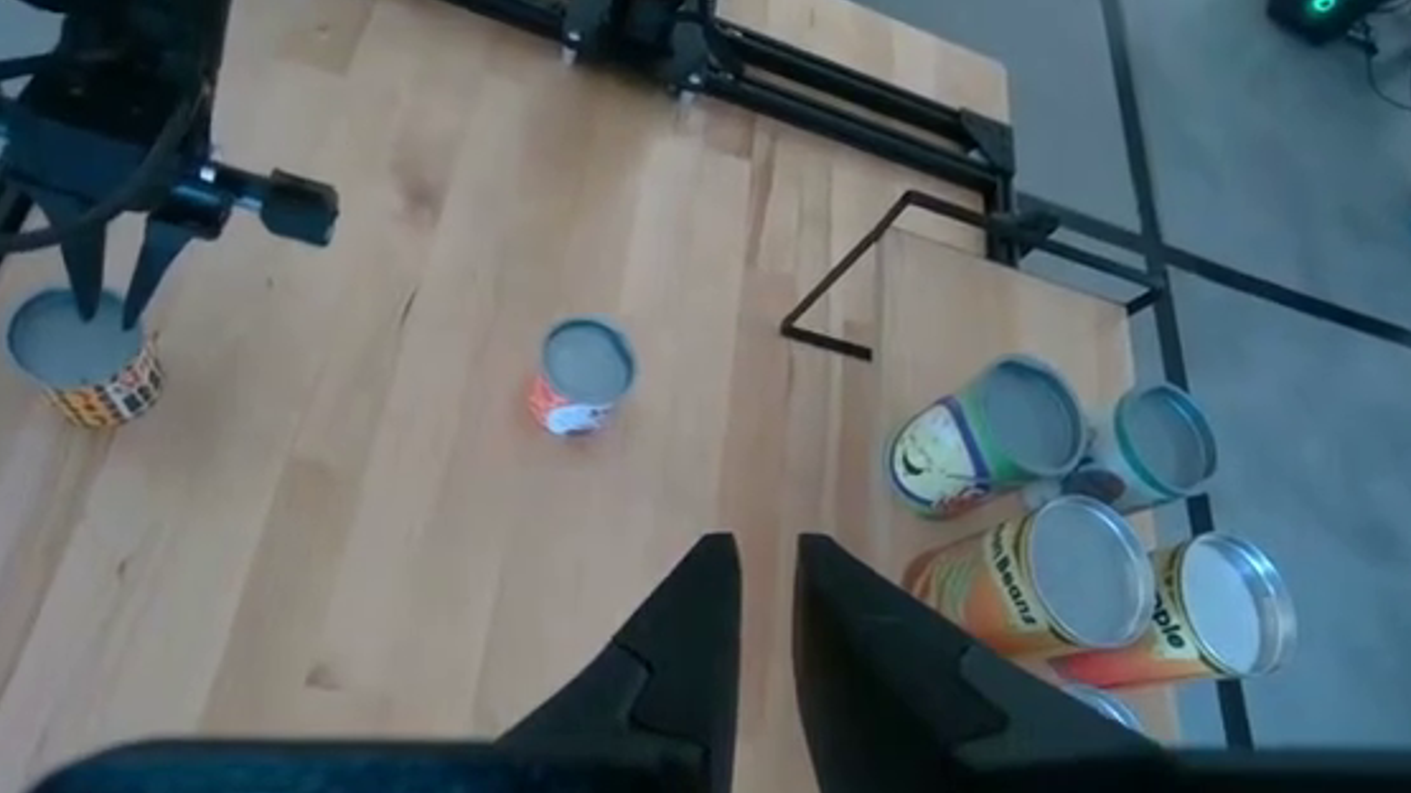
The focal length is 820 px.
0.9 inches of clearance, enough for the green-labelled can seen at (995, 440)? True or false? false
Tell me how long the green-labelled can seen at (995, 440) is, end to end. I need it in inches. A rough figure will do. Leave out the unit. 4
